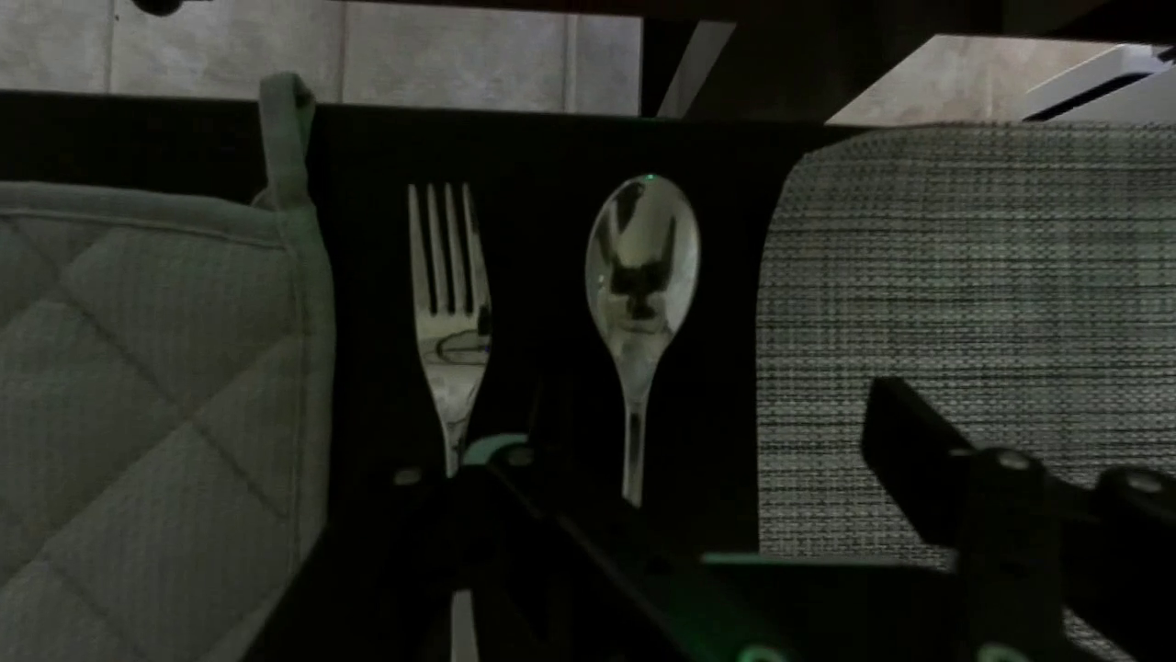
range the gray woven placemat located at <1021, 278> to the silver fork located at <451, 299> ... 18 centimeters
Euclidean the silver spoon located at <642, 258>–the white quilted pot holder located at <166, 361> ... 14 centimeters
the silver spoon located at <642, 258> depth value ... 20 centimeters
